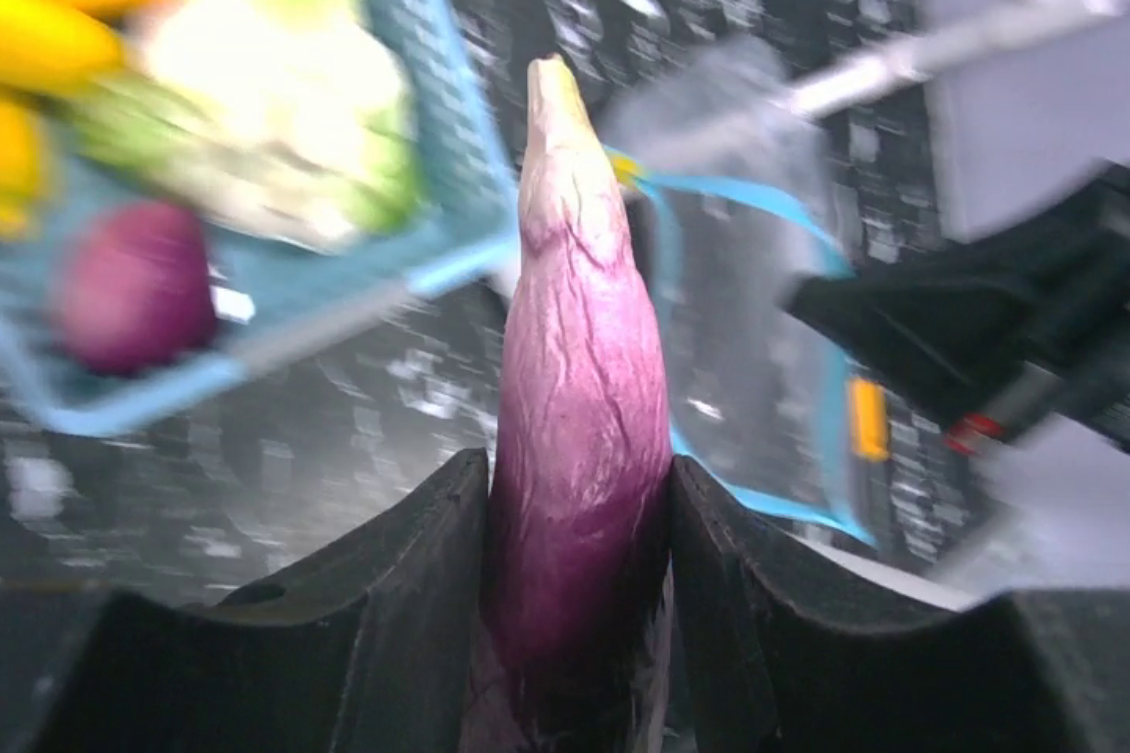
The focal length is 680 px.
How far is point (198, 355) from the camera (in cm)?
29.0
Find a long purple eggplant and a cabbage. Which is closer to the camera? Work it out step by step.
Long purple eggplant: at (567, 689), depth: about 12.3 cm
Cabbage: at (253, 116), depth: about 26.4 cm
Comparison: 12.3 < 26.4
Closer to the camera: long purple eggplant
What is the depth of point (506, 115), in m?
0.411
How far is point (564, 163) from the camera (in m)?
0.131
